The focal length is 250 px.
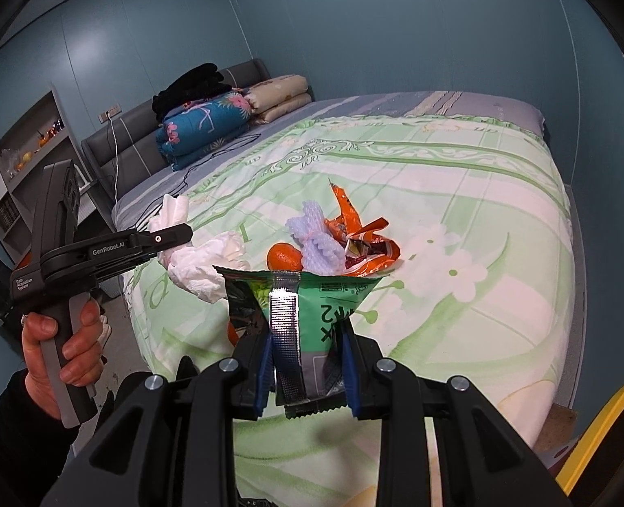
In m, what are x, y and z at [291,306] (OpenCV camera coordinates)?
(-0.008, 0.022, 0.102)

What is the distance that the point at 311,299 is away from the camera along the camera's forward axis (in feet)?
0.334

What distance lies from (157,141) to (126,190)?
0.446 m

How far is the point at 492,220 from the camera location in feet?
0.813

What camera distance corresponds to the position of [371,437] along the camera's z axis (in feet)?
0.461

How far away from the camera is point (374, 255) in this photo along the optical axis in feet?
0.854

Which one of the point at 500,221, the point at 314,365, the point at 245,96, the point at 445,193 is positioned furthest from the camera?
the point at 245,96

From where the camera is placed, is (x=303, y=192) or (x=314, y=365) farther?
(x=303, y=192)

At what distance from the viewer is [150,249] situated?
0.576 ft

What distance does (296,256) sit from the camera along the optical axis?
293mm

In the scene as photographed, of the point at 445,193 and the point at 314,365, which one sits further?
the point at 445,193

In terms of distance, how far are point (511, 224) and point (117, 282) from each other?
6.383 ft

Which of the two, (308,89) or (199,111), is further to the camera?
(308,89)

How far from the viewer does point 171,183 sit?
121.0cm

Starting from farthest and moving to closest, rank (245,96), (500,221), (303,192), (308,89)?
(308,89) → (245,96) → (303,192) → (500,221)

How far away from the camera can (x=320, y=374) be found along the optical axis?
3.91 inches

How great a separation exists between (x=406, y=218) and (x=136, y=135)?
2035 millimetres

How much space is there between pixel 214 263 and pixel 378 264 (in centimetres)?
16.2

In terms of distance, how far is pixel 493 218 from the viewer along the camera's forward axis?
0.821ft

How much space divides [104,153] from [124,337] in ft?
4.381

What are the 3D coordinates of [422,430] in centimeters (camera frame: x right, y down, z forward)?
(2.9, 4.6, 4.8)

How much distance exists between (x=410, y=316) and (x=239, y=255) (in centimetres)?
15.4

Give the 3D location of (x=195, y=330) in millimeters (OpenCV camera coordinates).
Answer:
(-149, 99, 286)
